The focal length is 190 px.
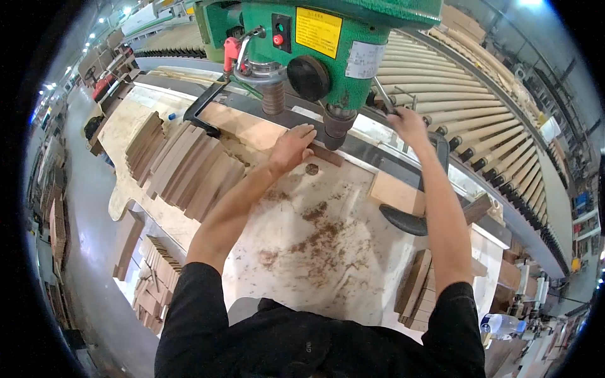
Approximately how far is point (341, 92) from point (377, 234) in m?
0.34

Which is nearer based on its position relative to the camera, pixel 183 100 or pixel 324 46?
pixel 324 46

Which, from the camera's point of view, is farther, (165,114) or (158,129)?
(165,114)

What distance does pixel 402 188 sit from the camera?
47.8cm

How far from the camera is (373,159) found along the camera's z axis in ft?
1.65

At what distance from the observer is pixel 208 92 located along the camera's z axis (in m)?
0.53

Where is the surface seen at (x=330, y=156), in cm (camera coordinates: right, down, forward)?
(2.7, -10.0, 51.4)

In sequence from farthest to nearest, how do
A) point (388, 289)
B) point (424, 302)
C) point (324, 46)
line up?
point (388, 289) → point (424, 302) → point (324, 46)

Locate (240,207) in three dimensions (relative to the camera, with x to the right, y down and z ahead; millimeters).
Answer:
(-150, 27, 345)

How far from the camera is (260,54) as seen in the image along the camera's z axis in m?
0.32

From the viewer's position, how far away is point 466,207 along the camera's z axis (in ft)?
1.53

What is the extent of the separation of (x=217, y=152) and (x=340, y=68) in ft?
1.07

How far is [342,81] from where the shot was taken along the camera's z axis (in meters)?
0.25

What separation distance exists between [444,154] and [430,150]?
0.20m

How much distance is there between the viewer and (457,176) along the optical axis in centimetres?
58.7

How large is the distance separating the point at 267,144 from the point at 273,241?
25.3 centimetres

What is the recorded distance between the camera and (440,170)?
324 millimetres

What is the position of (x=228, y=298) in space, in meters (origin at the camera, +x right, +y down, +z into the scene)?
(-0.222, 0.253, 0.380)

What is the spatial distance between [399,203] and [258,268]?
379mm

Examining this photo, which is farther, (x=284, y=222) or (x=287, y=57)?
(x=284, y=222)

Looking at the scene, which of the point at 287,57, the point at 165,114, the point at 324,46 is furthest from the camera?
the point at 165,114

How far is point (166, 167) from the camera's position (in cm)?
32.7

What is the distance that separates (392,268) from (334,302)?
16.7 cm
